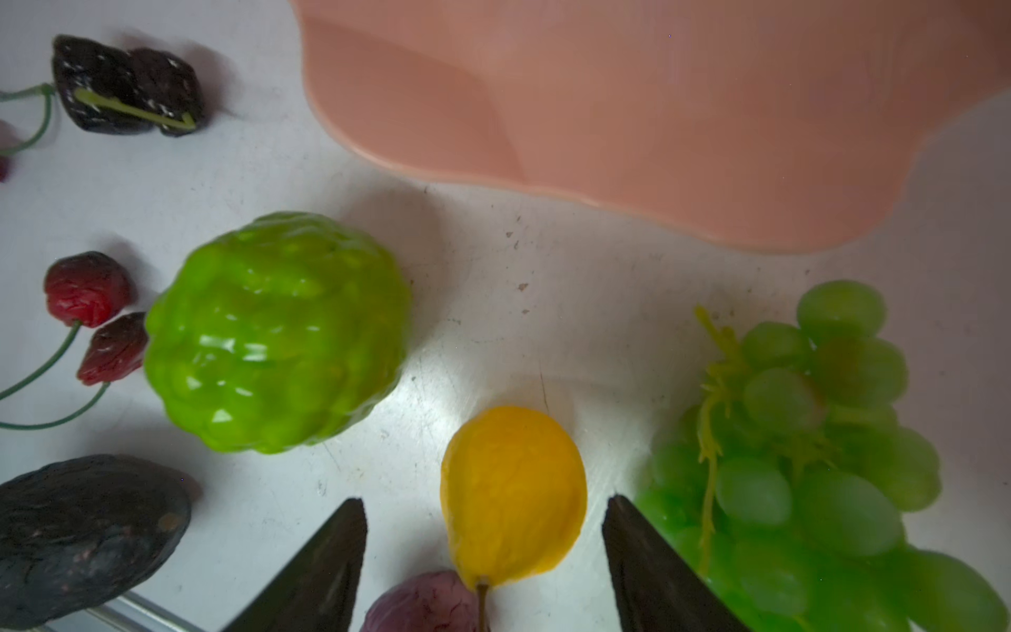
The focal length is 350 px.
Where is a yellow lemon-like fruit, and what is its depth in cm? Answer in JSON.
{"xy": [514, 475], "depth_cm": 10.9}
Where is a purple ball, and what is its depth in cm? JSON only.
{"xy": [429, 604], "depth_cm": 13.8}
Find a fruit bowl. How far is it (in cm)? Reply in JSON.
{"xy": [742, 121], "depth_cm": 9.9}
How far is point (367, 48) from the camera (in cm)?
9.6
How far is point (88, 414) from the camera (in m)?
0.18
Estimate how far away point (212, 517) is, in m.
0.18
